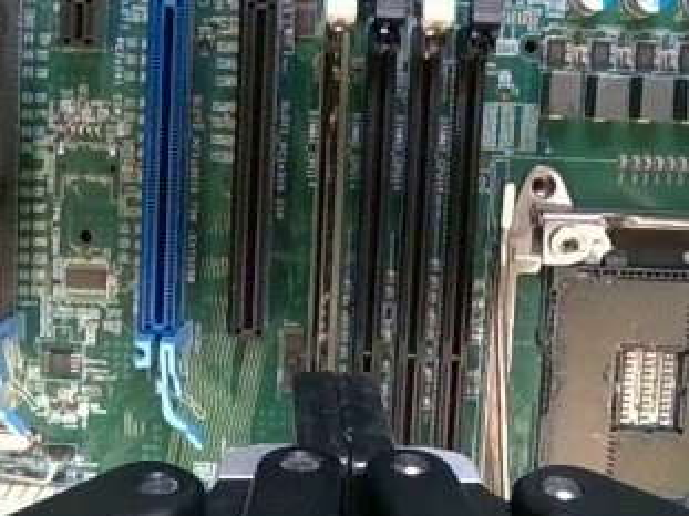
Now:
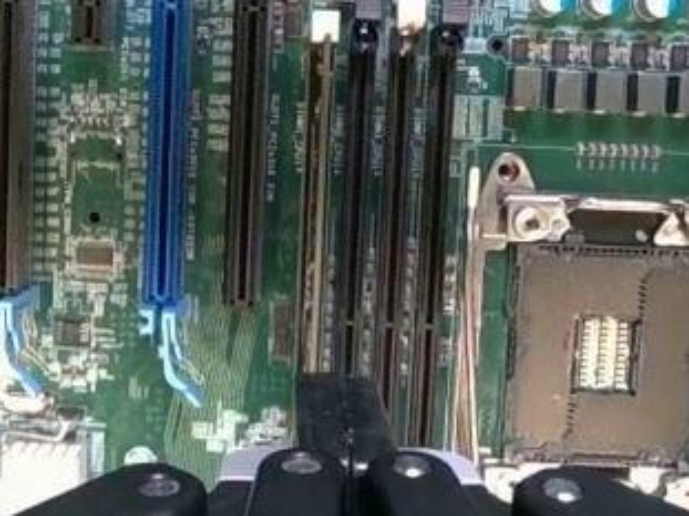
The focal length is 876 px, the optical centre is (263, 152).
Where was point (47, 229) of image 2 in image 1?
[33, 249]
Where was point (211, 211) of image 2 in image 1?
[214, 229]
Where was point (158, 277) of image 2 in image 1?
[155, 303]
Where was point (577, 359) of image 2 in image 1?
[618, 393]
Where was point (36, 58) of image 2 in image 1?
[21, 61]
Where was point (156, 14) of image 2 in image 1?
[153, 11]
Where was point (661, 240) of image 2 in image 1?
out of view
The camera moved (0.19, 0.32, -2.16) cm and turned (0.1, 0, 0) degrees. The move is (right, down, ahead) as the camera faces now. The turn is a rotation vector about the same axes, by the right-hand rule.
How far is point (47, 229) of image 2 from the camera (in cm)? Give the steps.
Match in image 1: (33, 249)
Lens distortion: small
With the camera's turn undone = (33, 249) rotated by (-0.1, 0, 0) degrees = (33, 251)
Disparity in y = 251 − 229 = 22 px
Pixels from centre = 251 − 152 = 99 px
Depth = (focal length × move down − pixels from centre × move ahead) ÷ disparity = (876 × 0.32 − 99 × (-2.16)) ÷ 22 = (280.32 − (-213.84)) ÷ 22 = 494.16 ÷ 22 = 22.5 cm
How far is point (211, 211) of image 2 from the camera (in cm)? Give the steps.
Match in image 1: (214, 229)
Lens distortion: small
With the camera's turn undone = (214, 229) rotated by (-0.1, 0, 0) degrees = (214, 231)
Disparity in y = 231 − 211 = 20 px
Pixels from centre = 231 − 152 = 79 px
Depth = (focal length × move down − pixels from centre × move ahead) ÷ disparity = (876 × 0.32 − 79 × (-2.16)) ÷ 20 = (280.32 − (-170.64)) ÷ 20 = 450.96 ÷ 20 = 22.5 cm
